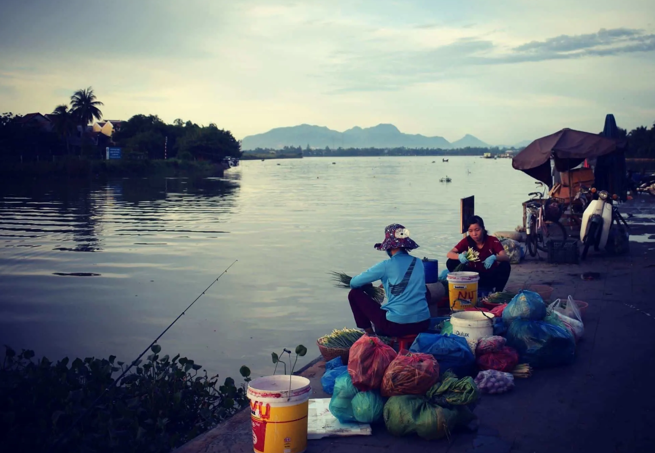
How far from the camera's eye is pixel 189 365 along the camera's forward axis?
6726mm

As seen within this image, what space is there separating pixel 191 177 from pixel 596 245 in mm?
65216

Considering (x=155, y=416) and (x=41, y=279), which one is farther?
(x=41, y=279)

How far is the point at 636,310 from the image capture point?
824cm

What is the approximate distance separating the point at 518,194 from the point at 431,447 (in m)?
44.5

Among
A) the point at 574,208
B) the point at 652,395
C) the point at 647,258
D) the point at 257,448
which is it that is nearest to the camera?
the point at 257,448

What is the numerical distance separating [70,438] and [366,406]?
2438 mm

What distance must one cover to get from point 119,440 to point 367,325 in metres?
2.55

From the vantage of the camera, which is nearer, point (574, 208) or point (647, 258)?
point (647, 258)

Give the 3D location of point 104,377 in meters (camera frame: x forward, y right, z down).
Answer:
(6.34, -2.24, 1.52)

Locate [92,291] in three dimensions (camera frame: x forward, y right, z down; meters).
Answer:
(12.89, -4.78, 1.32)

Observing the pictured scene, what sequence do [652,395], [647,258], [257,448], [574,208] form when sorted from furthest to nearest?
1. [574,208]
2. [647,258]
3. [652,395]
4. [257,448]

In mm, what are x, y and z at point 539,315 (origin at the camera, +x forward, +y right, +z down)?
(6534, 2202, 919)

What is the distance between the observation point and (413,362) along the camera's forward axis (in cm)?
474

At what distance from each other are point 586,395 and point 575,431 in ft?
2.67

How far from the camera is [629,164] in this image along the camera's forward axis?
64966 millimetres

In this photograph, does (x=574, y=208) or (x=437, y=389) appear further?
(x=574, y=208)

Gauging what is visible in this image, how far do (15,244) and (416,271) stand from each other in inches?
660

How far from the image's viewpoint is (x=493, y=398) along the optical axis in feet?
17.5

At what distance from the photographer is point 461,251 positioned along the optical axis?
8.31 metres

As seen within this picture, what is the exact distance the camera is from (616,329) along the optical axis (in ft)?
24.0

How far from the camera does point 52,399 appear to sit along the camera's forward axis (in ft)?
19.1

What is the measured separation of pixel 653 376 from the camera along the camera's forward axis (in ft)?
18.7
